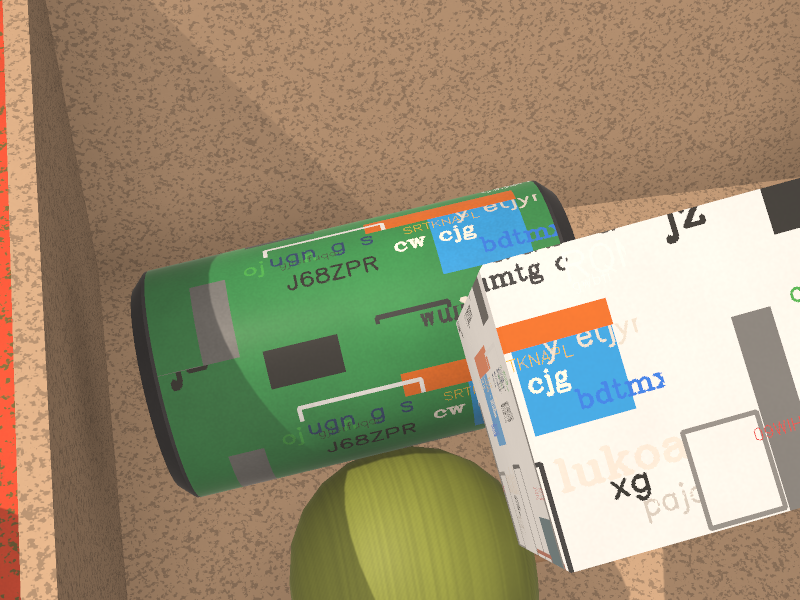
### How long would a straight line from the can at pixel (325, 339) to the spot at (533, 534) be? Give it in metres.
About 0.086 metres apart.

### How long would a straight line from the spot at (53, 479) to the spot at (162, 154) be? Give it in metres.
About 0.247 metres apart.

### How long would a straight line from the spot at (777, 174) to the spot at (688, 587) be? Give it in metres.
About 0.203 metres apart.

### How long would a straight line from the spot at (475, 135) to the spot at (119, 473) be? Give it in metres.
About 0.180 metres apart.

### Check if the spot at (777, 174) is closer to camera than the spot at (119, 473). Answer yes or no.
No.

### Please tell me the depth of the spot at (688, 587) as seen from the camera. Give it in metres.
The spot at (688, 587) sits about 0.451 metres away.

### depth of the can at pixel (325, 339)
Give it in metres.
It's roughly 0.374 metres from the lens.

